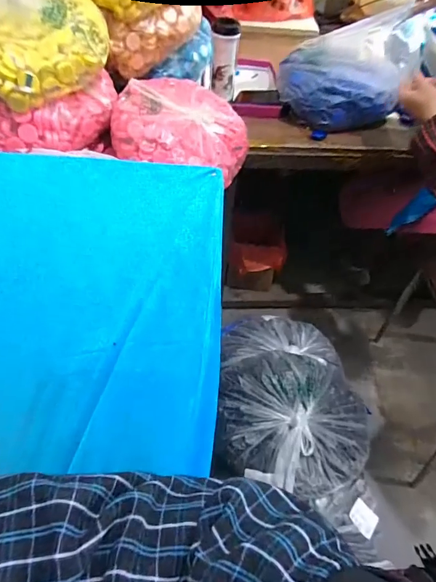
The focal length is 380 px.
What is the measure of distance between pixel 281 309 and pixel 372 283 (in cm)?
34.2

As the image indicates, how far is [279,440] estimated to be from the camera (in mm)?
689

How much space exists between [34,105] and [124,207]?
27.4 centimetres

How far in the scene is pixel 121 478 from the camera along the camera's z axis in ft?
0.904

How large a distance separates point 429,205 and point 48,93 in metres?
0.867

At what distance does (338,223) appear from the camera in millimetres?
1349

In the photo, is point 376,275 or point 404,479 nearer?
point 404,479

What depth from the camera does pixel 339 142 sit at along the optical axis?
1.017 m

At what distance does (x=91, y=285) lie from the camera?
1.490ft

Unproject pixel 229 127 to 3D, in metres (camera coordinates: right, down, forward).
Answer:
(0.024, -0.350, 0.808)

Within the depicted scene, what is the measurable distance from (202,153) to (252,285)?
73.8cm

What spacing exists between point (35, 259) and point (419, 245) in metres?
1.126

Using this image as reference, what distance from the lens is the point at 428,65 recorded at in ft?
3.005

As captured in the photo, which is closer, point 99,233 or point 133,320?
point 133,320

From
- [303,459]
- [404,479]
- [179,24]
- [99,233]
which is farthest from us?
[404,479]

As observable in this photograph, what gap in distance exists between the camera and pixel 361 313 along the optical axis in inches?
53.96

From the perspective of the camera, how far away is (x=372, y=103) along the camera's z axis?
88.7 cm

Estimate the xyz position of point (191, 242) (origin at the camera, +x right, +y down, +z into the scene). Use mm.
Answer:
(-35, -62, 486)

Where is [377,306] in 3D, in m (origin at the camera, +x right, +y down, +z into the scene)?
(0.564, 0.053, 1.333)

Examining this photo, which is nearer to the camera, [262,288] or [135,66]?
[135,66]

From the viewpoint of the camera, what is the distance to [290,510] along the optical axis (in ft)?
0.861

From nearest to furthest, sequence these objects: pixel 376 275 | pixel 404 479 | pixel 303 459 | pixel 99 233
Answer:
1. pixel 99 233
2. pixel 303 459
3. pixel 404 479
4. pixel 376 275

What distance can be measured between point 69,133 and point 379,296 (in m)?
1.099
